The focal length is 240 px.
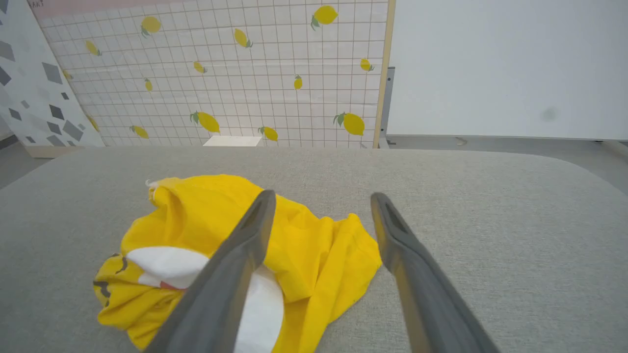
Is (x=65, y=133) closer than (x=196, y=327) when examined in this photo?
No

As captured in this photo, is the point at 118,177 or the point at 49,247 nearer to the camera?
the point at 49,247

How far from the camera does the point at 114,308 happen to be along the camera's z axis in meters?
0.17

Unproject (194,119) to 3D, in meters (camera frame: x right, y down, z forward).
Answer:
(-0.502, -0.236, 1.005)

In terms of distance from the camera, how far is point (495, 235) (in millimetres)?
270

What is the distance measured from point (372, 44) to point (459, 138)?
671 mm

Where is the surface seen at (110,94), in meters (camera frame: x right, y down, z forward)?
(-0.851, -0.338, 0.976)

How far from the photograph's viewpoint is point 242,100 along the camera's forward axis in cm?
93.6

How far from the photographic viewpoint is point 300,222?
0.27 m

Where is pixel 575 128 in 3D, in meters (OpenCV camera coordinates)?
(1.195, -0.215, 1.050)

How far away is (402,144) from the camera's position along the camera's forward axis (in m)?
1.20

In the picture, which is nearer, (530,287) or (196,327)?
(196,327)

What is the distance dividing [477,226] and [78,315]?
0.42 metres

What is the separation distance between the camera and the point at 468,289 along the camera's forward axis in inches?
8.54

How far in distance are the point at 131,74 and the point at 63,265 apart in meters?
0.94

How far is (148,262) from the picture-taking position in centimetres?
16.0

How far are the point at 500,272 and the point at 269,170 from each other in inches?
12.45

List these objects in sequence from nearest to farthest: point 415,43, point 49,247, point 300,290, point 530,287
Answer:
1. point 300,290
2. point 530,287
3. point 49,247
4. point 415,43

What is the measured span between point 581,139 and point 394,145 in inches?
34.58

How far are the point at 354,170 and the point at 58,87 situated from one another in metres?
1.36

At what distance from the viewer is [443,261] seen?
0.24m

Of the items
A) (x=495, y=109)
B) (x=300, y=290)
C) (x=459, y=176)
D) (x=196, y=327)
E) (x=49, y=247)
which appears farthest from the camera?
(x=495, y=109)

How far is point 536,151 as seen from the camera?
1.13 m
